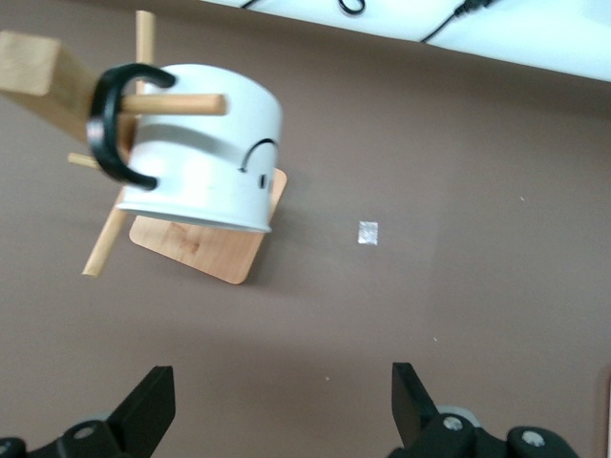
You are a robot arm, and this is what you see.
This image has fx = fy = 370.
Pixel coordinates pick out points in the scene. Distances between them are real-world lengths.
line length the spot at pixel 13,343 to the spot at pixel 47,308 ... 5.7cm
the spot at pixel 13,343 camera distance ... 46.5cm
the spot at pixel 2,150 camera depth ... 49.4cm
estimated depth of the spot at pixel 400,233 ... 49.1cm
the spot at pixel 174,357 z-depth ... 46.6cm
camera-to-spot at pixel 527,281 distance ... 48.6cm
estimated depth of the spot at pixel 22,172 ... 49.1cm
